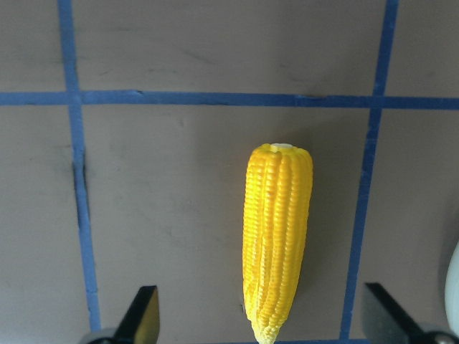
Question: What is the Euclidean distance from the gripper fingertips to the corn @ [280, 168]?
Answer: It's 103 millimeters.

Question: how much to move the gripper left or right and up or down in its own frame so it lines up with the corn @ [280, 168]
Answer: Move the gripper 23 millimeters right and 52 millimeters up.

